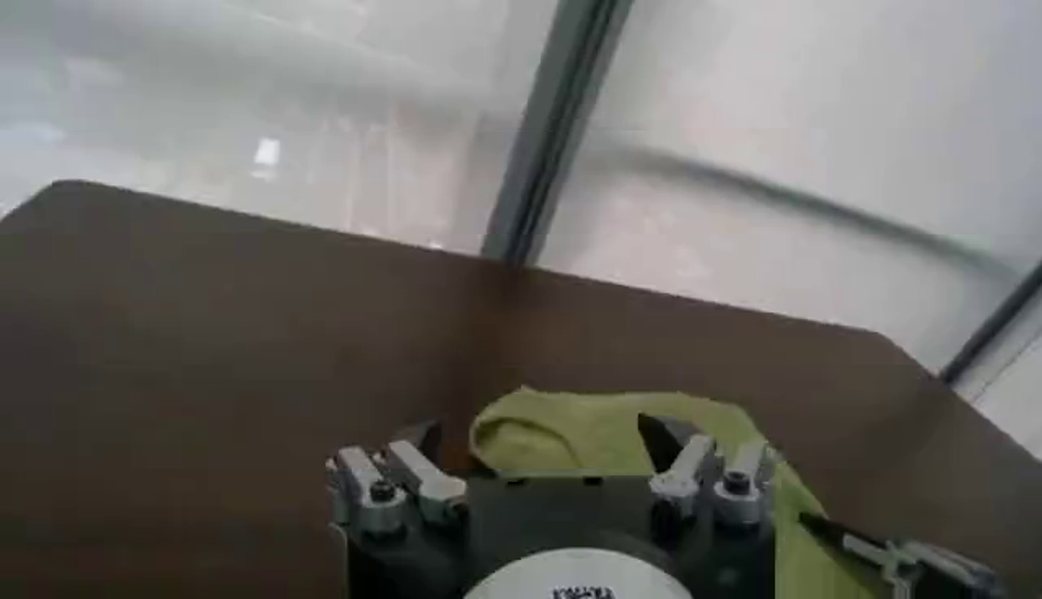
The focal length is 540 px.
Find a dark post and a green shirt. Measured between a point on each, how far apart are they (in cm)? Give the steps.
Dark post: pixel (546, 122), depth ~ 79.9 cm
Green shirt: pixel (603, 432), depth ~ 43.1 cm
Gap across the image ~ 37.1 cm
Depth gap = 79.9 - 43.1 = 36.8 cm
Straight-line distance = sqrt(gap across the image**2 + depth gap**2) = sqrt(37.1**2 + 36.8**2) = 52.3 cm
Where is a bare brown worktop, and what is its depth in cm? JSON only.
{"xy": [212, 358], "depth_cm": 40.9}
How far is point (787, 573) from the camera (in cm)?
37.1
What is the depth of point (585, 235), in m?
0.917
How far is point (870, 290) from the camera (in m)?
1.069
